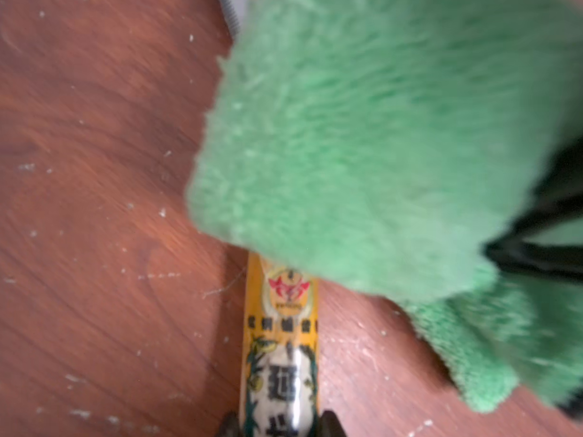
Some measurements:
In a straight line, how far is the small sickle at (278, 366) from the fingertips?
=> Approx. 2.7 cm
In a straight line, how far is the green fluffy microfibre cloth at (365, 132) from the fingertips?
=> Approx. 7.9 cm
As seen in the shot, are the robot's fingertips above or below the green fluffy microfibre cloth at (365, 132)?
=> Below
